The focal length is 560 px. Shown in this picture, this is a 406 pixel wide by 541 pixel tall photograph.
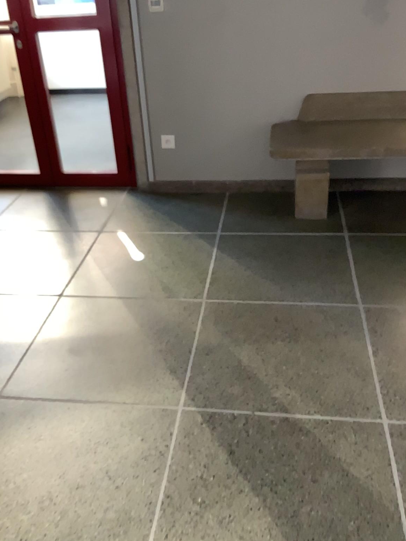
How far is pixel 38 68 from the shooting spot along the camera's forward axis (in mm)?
3524

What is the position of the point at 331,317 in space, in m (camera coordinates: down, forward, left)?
(0.20, 2.44, -0.55)

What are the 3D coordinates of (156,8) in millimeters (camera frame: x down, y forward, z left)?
(-1508, 3178, 270)

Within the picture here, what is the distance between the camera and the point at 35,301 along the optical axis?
2649mm

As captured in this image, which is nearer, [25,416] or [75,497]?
[75,497]

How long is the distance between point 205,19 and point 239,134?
27.7 inches

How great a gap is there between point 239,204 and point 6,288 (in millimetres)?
1481

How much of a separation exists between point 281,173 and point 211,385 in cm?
188

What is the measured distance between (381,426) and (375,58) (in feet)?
7.10

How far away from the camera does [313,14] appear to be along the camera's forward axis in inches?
121

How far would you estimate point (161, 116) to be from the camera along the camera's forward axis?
3.51 meters

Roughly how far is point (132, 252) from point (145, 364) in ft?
3.01

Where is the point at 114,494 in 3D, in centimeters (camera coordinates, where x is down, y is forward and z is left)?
(67, 172, 27)

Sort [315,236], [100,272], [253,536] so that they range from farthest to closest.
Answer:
[315,236]
[100,272]
[253,536]

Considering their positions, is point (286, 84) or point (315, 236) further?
point (286, 84)

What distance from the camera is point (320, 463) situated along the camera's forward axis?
1.78 meters

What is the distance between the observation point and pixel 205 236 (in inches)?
123

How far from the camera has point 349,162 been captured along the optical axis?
3.18 metres

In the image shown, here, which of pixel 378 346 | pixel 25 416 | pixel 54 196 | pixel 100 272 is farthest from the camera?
pixel 54 196

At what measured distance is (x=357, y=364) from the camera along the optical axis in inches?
85.6

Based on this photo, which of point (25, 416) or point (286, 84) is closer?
point (25, 416)

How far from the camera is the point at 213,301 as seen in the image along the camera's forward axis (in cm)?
257

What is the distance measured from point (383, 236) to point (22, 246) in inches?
77.8
